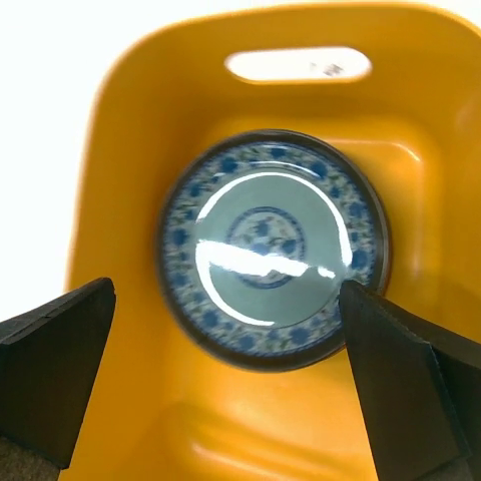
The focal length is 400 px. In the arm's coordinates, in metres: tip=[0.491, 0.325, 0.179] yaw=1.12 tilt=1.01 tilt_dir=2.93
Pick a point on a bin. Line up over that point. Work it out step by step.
Bin: at (472, 150)
Going straight down, the gripper lands at: (293, 283)
Error right in the picture: about 0.099 m
Error up in the picture: about 0.067 m
Picture right, in the arm's axes = (cos(yaw), sin(yaw)) = (cos(1.12), sin(1.12)) = (0.436, 0.900)
Picture up, in the arm's axes = (-sin(yaw), cos(yaw)) = (-0.900, 0.436)
Move = error right * picture right + error up * picture up = 0.099 * (0.436, 0.900) + 0.067 * (-0.900, 0.436) = (-0.017, 0.118) m
Target = tip + move = (0.491, 0.325) + (-0.017, 0.118) = (0.474, 0.443) m
Distance to move = sqrt((-0.017)^2 + 0.118^2) = 0.119 m
Lined up to begin with (within 0.02 m)? 0.119 >= 0.02, so no
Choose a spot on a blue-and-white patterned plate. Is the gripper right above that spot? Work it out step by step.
Blue-and-white patterned plate: at (267, 246)
Going straight down, the gripper lands at: (293, 283)
Error right in the picture: about -0.017 m
Error up in the picture: about 0.024 m
Picture right, in the arm's axes = (cos(yaw), sin(yaw)) = (cos(1.12), sin(1.12)) = (0.436, 0.900)
Picture up, in the arm's axes = (-sin(yaw), cos(yaw)) = (-0.900, 0.436)
Move = error right * picture right + error up * picture up = -0.017 * (0.436, 0.900) + 0.024 * (-0.900, 0.436) = (-0.029, -0.005) m
Target = tip + move = (0.491, 0.325) + (-0.029, -0.005) = (0.462, 0.320) m
Distance to move = sqrt((-0.029)^2 + (-0.005)^2) = 0.029 m
Lined up (within 0.02 m)? 0.029 >= 0.02, so no
